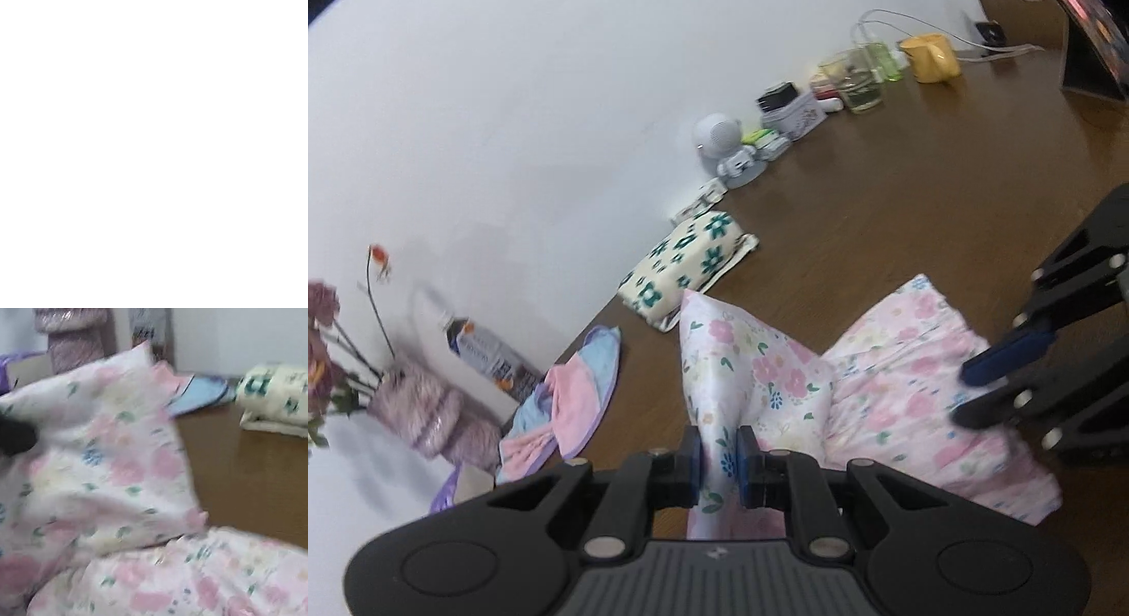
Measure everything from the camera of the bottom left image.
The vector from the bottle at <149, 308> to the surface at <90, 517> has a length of 55 centimetres.
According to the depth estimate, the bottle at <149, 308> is 67 centimetres from the camera.
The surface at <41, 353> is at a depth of 68 centimetres.
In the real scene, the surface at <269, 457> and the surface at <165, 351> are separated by 39 centimetres, point to point.
